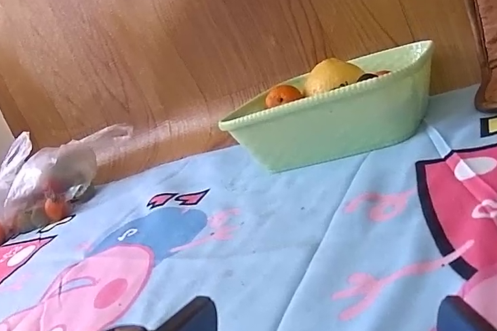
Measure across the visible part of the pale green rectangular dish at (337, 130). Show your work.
Actual size ≈ 15.3 cm
Edge pixels: (236, 140), (428, 85)
Size in pixels = √((428 - 236)² + (140 - 85)²) = 200 px
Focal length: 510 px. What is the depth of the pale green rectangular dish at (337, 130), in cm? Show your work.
Depth = focal length · actual size / size in pixels = 510 · 15.3 / 200 = 39.0 cm
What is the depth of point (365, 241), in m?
0.251
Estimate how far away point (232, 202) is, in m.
0.376
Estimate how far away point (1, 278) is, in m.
0.431
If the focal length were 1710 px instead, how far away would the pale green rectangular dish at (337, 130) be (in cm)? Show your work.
Depth = focal length · actual size / size in pixels = 1710 · 15.3 / 200 = 130.8 cm
